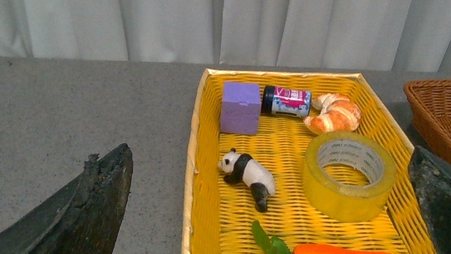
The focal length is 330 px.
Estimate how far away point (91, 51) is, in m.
0.698
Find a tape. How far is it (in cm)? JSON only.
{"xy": [349, 197], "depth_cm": 37.6}
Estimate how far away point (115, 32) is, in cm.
67.8
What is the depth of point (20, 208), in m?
0.395
